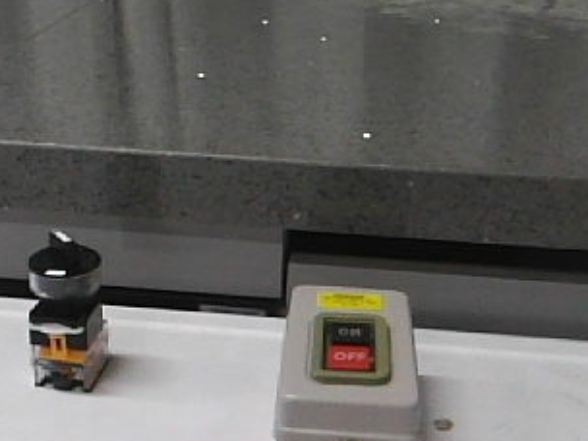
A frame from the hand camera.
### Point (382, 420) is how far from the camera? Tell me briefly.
Close to 14.8 inches.

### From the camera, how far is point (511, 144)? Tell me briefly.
That's 21.1 inches.

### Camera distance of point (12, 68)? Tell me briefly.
25.6 inches.

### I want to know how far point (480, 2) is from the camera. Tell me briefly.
Somewhere near 36.9 inches.

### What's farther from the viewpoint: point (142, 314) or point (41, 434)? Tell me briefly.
Point (142, 314) is farther.

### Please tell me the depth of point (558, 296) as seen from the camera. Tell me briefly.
Approximately 20.5 inches.

